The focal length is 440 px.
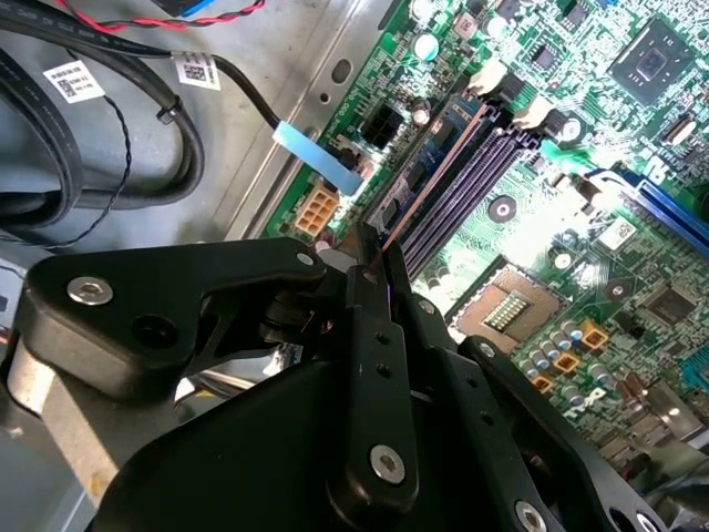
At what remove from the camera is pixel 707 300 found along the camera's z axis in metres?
0.212

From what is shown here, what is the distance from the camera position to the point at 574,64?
0.518ft

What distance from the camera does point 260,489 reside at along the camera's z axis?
59 millimetres

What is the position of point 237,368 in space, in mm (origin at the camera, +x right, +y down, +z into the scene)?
(-63, 57, 240)

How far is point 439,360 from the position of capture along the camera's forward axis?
97 mm

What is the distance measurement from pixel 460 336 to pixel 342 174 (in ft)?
0.351

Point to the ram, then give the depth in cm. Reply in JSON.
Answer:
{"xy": [420, 171], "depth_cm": 17.0}

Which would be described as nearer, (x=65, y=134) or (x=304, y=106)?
(x=65, y=134)

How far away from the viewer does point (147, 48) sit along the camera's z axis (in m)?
0.143

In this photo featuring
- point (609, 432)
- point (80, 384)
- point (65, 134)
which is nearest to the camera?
point (80, 384)

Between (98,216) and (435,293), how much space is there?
0.522 feet

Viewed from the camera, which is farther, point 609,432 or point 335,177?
point 609,432

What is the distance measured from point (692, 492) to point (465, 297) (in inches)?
5.14

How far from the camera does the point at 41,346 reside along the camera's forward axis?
6.4 centimetres

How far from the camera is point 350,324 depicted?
0.318ft

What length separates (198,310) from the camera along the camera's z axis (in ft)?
0.250

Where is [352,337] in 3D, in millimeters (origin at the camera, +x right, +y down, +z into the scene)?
(0, 15, 90)

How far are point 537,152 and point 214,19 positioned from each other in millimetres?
126
